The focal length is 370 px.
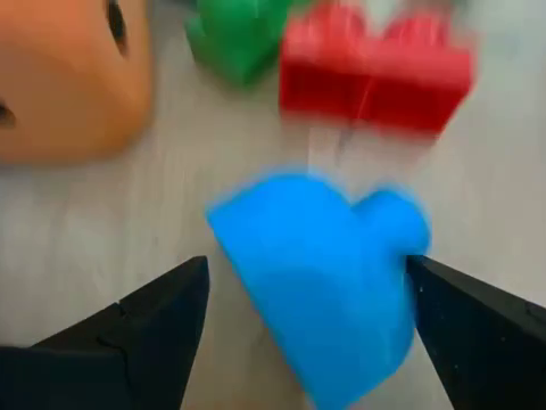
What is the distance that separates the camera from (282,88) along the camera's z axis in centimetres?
13.8

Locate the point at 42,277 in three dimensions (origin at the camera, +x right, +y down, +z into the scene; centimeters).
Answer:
(-8.4, 2.6, 13.2)

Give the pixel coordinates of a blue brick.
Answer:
(325, 284)

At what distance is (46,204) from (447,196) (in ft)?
0.501

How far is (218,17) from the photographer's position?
12.8 centimetres

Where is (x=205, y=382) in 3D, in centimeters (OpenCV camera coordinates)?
(-2.3, 5.9, 12.0)

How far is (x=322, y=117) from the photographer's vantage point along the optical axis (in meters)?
0.147

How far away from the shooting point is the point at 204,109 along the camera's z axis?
15.1 centimetres

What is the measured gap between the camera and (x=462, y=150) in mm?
142

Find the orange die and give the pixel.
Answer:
[18, 79]

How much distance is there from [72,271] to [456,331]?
0.410 ft

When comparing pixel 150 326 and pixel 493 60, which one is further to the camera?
pixel 493 60

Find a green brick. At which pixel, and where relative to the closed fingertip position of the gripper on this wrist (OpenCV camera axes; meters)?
(240, 41), offset (-0.022, -0.079, 0.026)

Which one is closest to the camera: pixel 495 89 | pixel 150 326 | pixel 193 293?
pixel 150 326

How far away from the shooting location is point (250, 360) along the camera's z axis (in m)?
0.122

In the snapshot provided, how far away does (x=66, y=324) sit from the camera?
0.126m

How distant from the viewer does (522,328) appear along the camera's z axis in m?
0.062

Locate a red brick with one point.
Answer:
(377,74)

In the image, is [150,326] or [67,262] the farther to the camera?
[67,262]

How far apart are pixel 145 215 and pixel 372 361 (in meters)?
0.093
